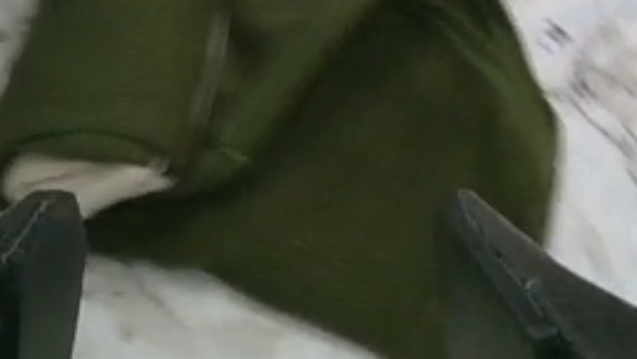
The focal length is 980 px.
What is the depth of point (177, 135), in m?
0.212
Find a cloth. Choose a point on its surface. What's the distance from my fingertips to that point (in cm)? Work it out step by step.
Where the fingertips would meet: pixel (258, 218), depth ≈ 14.9 cm
Cloth: pixel (339, 108), depth ≈ 24.5 cm
Ahead = object depth - fingertip depth = 24.5 - 14.9 = 9.6 cm
Right of the fingertips ≈ 1.7 cm
Down from the fingertips ≈ -1.5 cm
Straight-line distance = √(ahead² + right² + down²) = √(9.6² + 1.7² + (-1.5)²) = 9.9 cm
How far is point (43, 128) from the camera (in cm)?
21.0
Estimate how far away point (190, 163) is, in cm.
21.5
